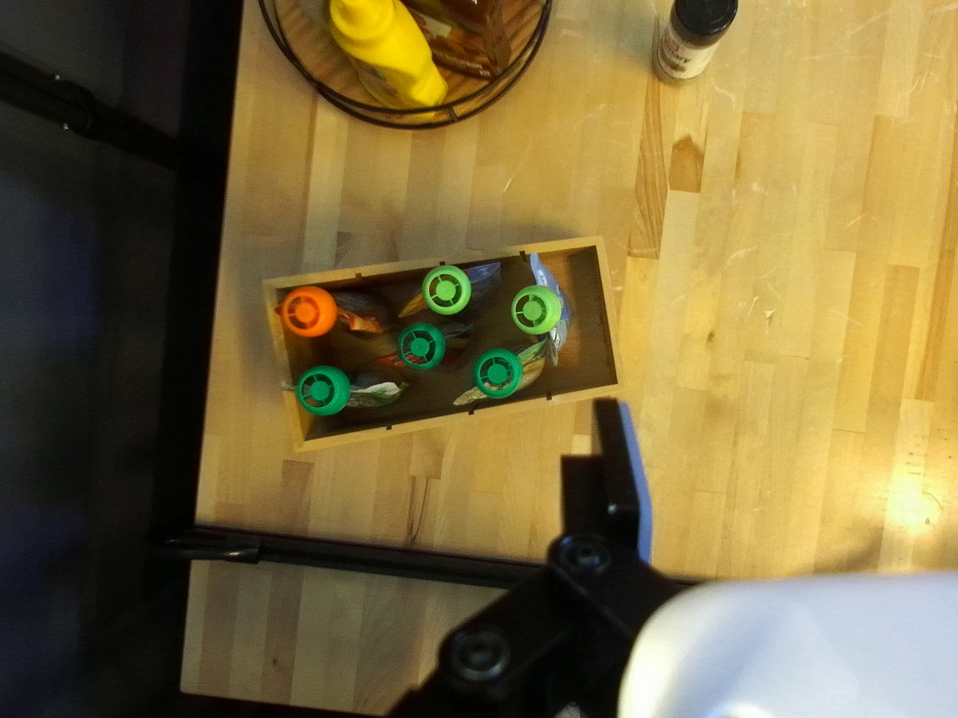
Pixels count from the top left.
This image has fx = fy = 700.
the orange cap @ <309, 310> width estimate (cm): 3.4
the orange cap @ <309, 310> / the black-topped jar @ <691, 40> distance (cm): 33.5
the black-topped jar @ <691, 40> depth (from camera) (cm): 51.0
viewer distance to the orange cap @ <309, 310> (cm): 44.8
